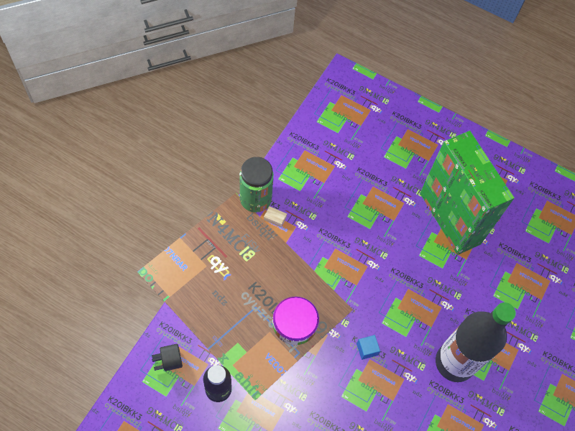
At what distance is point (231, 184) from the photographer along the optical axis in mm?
2323

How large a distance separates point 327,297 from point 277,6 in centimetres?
107.9

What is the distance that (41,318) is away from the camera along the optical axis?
2120 millimetres

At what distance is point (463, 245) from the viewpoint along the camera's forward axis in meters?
1.485

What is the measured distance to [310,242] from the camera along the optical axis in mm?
1527

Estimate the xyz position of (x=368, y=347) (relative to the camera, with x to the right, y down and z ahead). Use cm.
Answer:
(14.7, 23.9, 141.1)

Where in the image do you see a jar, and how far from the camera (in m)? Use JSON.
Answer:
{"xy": [256, 184], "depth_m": 1.436}

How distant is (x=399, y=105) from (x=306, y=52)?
0.937 metres

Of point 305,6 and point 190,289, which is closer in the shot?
point 190,289

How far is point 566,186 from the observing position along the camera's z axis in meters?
1.611

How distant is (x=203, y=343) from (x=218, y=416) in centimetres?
13.6

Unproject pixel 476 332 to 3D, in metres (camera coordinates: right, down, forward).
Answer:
(0.301, 0.187, 1.239)

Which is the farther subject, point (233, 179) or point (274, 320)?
point (233, 179)

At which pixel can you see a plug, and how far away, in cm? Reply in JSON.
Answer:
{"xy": [168, 358], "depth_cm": 137.3}

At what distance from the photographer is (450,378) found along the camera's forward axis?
1413 mm

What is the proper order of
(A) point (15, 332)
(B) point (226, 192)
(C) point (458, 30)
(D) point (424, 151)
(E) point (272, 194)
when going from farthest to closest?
1. (C) point (458, 30)
2. (B) point (226, 192)
3. (A) point (15, 332)
4. (D) point (424, 151)
5. (E) point (272, 194)

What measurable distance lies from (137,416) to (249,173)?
480 millimetres

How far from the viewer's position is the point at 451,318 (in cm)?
147.6

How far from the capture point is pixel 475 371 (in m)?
1.360
